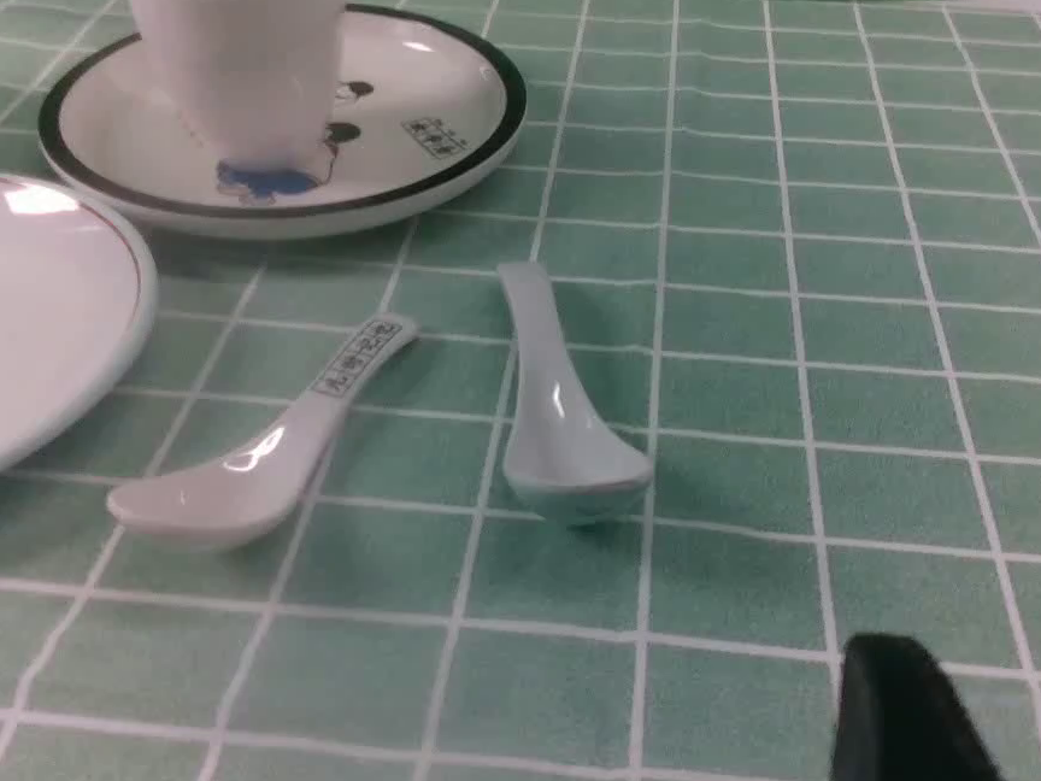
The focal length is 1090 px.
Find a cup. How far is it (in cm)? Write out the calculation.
Position in the image: (241, 30)
Endpoints: (157, 72), (337, 72)
Size in the image = 337 - 157 = 180 px
True size ≈ 6.4 cm
Depth = focal length × true size / size in the image = 1090 × 6.4 / 180 = 38.8 cm
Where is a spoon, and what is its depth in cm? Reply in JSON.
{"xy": [209, 506], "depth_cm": 28.6}
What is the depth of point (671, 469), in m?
0.325
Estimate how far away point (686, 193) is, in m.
0.443
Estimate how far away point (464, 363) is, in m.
0.359
